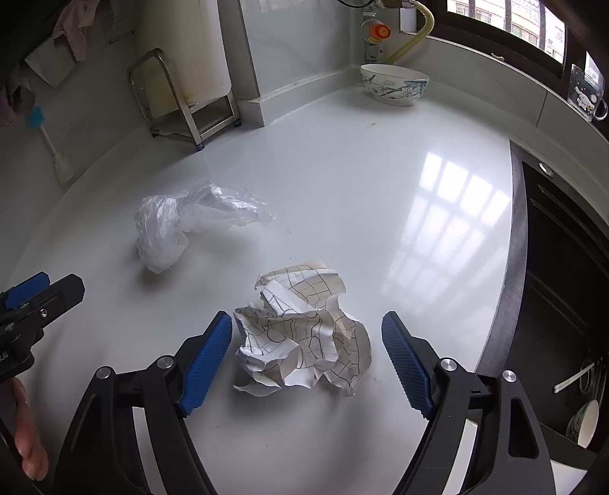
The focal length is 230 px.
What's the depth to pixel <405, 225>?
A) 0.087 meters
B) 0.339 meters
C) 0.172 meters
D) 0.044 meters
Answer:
C
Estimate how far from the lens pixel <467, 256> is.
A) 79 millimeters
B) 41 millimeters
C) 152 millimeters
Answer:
C
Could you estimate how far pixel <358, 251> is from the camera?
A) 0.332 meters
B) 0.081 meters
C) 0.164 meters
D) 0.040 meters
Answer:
C
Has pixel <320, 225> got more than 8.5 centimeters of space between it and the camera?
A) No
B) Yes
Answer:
B
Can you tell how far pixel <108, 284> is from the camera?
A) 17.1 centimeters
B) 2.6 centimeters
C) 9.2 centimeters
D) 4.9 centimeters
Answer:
A
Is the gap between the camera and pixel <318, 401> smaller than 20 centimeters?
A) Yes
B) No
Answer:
A
